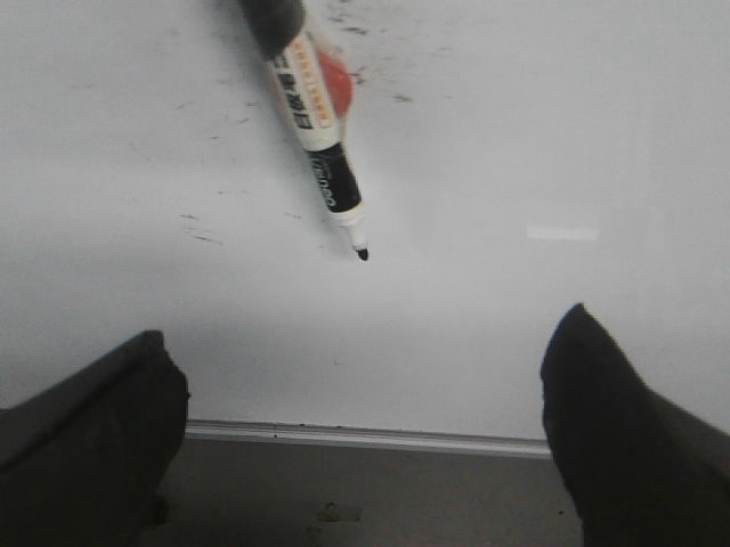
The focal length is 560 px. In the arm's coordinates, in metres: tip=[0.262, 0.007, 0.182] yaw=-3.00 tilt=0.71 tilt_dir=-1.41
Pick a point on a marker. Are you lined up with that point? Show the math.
Marker: at (317, 137)
Going straight down, the gripper lands at: (355, 441)
Error right in the picture ~ -0.017 m
Error up in the picture ~ 0.097 m
Picture right, in the arm's axes = (cos(yaw), sin(yaw)) = (cos(-3.00), sin(-3.00)) = (-0.990, -0.141)
Picture up, in the arm's axes = (-sin(yaw), cos(yaw)) = (0.141, -0.990)
Move = error right * picture right + error up * picture up = -0.017 * (-0.990, -0.141) + 0.097 * (0.141, -0.990) = (0.031, -0.094) m
New position = tip + move = (0.262, 0.007) + (0.031, -0.094) = (0.293, -0.087) m
Distance to move = sqrt(0.031**2 + (-0.094)**2) = 0.099 m
Lined up (within 0.02 m)? 0.099 >= 0.02, so no
